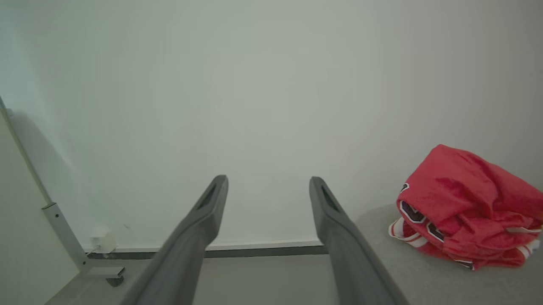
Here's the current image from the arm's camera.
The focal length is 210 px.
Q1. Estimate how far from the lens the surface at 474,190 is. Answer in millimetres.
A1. Its depth is about 246 millimetres.

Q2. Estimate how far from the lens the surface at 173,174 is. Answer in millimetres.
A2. Its depth is about 753 millimetres.

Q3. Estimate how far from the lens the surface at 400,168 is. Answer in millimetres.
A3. Its depth is about 620 millimetres.

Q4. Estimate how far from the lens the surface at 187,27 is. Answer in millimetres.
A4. Its depth is about 570 millimetres.

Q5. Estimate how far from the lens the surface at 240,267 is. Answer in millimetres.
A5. Its depth is about 798 millimetres.

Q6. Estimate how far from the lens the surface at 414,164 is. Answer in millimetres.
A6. Its depth is about 607 millimetres.

